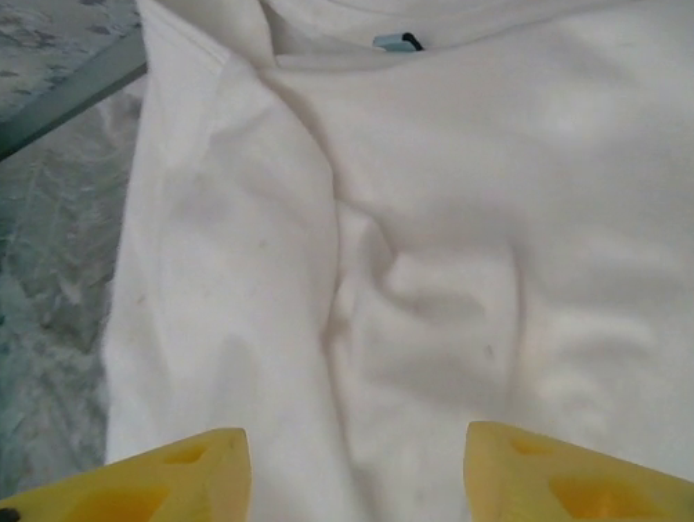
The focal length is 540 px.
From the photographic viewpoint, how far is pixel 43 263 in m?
0.357

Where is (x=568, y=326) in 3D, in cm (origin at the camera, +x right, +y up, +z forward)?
(5.9, -1.7, 14.3)

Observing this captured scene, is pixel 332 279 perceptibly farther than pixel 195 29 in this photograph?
No

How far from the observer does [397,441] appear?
18.2 centimetres

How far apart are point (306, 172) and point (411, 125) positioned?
0.048m

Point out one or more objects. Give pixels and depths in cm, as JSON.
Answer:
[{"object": "collar", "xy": [461, 17], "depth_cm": 15.7}]

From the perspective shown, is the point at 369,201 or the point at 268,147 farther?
the point at 268,147

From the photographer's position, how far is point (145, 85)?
0.879ft

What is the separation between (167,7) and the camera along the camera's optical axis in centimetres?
25.1

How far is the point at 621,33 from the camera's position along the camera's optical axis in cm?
13.0

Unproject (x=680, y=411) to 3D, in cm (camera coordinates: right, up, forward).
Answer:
(8.0, -3.6, 12.8)

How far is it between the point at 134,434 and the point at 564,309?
237 millimetres

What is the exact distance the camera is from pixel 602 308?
0.138 m

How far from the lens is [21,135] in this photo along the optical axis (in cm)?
40.6

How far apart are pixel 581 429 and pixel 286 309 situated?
0.113 m

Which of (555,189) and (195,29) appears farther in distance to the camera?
(195,29)

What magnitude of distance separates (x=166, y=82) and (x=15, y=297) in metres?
0.234

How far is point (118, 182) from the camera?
290 millimetres
